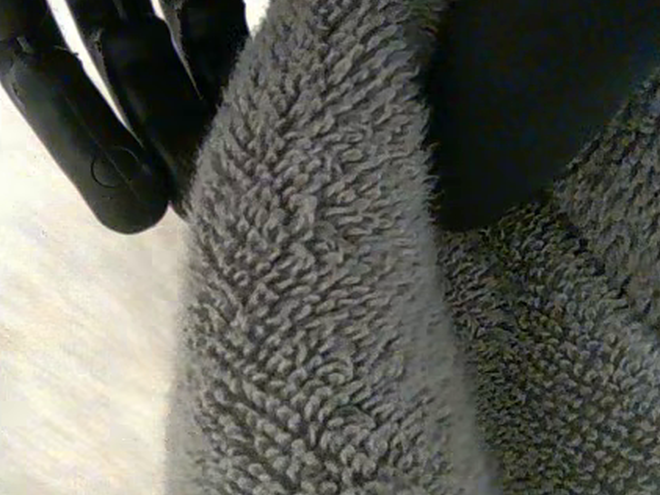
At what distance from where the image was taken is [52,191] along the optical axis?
0.488 meters

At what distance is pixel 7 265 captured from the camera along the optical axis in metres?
0.462

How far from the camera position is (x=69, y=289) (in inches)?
18.83

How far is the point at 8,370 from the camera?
17.67 inches

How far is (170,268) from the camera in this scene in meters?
0.517

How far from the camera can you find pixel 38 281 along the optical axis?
47.0 centimetres

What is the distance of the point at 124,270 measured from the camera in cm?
49.9

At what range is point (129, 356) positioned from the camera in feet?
1.600

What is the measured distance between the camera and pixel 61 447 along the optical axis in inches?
17.83
